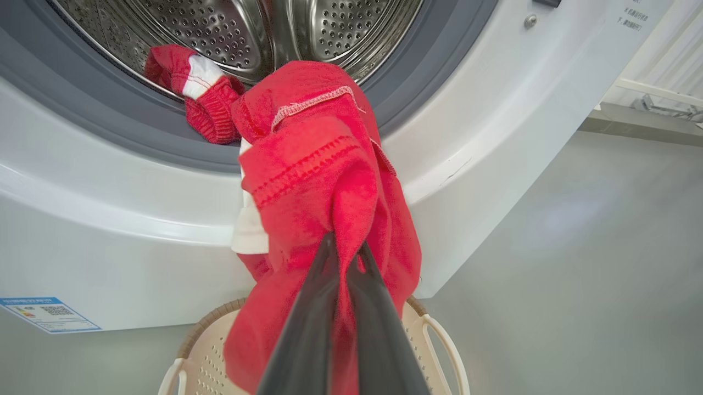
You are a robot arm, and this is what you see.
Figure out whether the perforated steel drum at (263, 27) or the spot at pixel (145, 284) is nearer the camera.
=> the spot at pixel (145, 284)
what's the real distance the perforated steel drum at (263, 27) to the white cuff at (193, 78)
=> 32.2 centimeters
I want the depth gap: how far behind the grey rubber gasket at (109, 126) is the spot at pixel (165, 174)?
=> 3.7 centimeters
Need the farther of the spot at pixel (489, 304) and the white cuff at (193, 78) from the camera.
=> the spot at pixel (489, 304)
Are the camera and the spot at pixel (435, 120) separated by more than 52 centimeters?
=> no
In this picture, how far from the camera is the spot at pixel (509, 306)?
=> 50.6 centimeters
